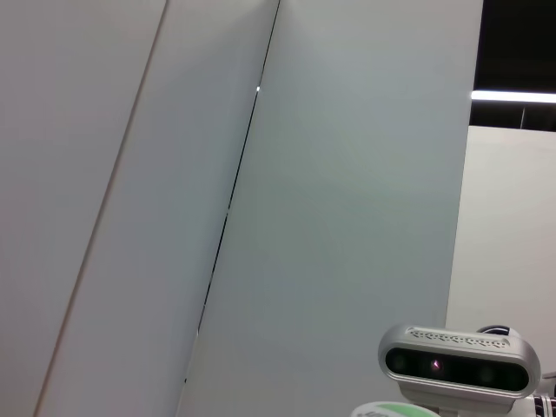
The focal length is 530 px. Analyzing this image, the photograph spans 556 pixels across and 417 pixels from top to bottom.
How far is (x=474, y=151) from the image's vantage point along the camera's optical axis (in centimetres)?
335.2

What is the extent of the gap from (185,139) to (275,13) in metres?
0.498

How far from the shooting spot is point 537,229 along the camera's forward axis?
3.103m

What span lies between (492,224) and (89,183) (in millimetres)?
3028

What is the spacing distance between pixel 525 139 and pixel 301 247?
2.904 meters

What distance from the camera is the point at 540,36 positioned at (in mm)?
3905

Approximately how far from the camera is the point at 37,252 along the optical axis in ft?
1.543

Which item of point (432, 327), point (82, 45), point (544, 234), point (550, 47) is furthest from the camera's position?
point (550, 47)

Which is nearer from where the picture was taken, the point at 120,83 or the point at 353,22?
the point at 120,83

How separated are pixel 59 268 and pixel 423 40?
2.620 feet

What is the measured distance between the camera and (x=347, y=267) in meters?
0.884

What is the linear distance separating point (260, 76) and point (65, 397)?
71.1cm

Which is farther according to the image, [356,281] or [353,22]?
[353,22]

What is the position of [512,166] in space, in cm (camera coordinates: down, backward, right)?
(-27.4, -327.9, 147.8)

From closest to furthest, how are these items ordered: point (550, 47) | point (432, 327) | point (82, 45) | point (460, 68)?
point (82, 45) → point (432, 327) → point (460, 68) → point (550, 47)

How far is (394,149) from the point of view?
3.089 ft

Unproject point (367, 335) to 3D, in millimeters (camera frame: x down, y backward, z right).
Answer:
(197, -837, 150)

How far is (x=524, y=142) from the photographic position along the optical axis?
131.04 inches

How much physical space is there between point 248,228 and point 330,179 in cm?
17.2

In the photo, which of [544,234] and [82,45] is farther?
[544,234]

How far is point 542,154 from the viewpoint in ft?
10.754

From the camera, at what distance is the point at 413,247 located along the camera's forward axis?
2.859 feet

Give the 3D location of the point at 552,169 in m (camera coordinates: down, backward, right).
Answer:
(-0.248, -3.225, 1.688)
